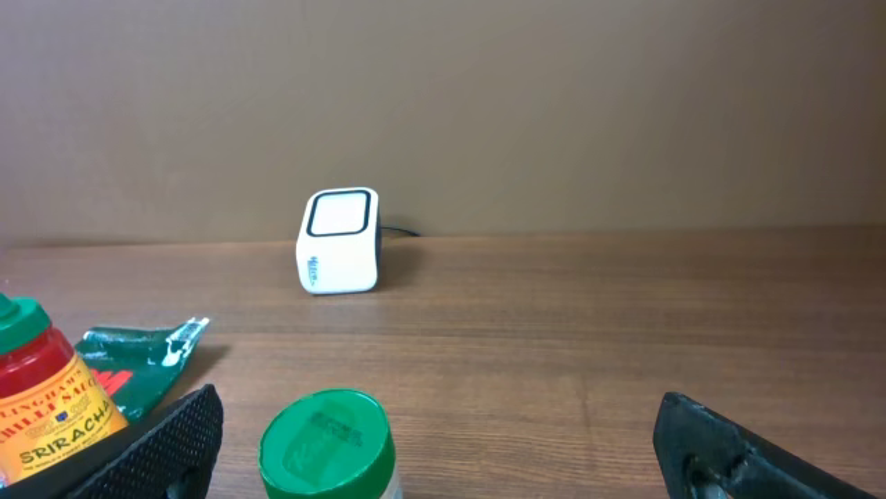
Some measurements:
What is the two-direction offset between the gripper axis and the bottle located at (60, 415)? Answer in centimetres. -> 19.3 centimetres left and 10.0 centimetres down in the tool frame.
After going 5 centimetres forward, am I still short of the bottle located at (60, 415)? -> Yes.
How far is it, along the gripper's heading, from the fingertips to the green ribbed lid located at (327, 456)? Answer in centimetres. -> 7.9 centimetres ahead.
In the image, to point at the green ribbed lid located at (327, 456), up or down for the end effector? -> Looks like down.
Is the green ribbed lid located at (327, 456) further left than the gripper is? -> Yes.
